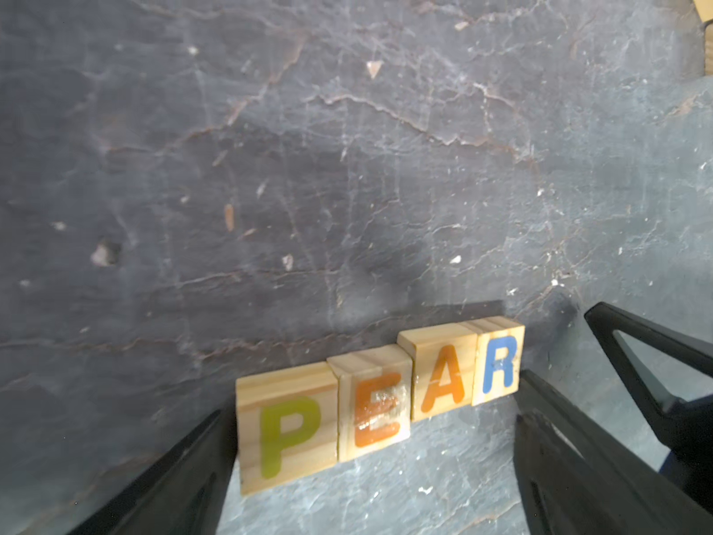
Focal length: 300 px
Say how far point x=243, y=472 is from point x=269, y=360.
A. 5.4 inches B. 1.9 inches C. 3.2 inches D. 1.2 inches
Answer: D
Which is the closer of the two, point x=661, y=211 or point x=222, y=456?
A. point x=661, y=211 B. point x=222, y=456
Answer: B
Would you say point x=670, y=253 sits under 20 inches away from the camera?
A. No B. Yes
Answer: B
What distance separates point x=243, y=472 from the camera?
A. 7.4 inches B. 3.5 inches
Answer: B
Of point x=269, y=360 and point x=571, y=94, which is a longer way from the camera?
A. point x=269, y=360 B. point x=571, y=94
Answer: B
